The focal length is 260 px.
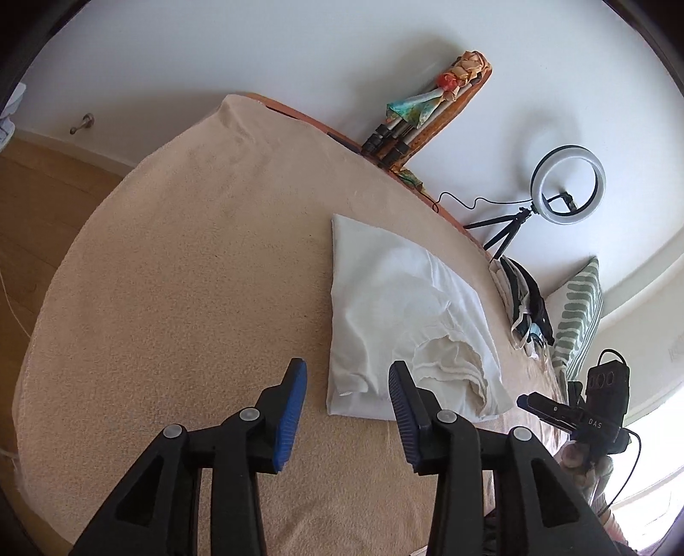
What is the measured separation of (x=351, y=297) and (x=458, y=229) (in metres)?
0.536

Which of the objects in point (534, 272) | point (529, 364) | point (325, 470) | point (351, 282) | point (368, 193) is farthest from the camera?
point (534, 272)

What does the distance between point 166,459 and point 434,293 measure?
25.2 centimetres

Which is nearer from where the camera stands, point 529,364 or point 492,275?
point 529,364

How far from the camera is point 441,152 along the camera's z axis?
50.8cm

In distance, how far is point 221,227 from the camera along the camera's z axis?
182 mm

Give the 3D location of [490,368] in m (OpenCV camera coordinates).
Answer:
(0.147, 0.074, 0.229)

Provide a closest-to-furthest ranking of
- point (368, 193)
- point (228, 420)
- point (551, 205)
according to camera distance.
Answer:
point (228, 420) → point (368, 193) → point (551, 205)

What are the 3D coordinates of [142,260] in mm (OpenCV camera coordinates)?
(-131, -22, 131)

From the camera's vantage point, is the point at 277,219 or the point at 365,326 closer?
the point at 365,326

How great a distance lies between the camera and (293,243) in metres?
0.220

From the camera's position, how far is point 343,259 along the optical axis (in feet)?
0.753

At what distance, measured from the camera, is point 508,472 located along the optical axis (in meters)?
0.050

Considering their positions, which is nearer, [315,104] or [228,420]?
[228,420]

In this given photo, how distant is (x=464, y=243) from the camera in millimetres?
556

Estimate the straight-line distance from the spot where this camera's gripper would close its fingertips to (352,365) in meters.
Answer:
0.038

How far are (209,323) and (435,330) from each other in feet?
0.593

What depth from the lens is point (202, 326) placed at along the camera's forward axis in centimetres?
14.0

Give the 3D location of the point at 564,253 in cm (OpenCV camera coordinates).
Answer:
(85.4, -16.1, 74.4)

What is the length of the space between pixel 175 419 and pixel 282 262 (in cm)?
13.9

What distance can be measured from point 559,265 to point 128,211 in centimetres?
122.5

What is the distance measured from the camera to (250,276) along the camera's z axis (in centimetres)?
17.8

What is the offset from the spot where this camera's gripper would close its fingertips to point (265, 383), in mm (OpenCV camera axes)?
(-48, 19, 16)

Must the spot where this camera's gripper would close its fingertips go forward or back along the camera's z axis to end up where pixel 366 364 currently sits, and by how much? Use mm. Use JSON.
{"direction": "forward", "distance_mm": 38}

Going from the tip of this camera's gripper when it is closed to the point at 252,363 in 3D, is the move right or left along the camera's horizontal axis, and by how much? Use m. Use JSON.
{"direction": "left", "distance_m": 0.056}

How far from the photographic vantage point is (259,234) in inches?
7.96

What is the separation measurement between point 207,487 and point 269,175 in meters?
0.275
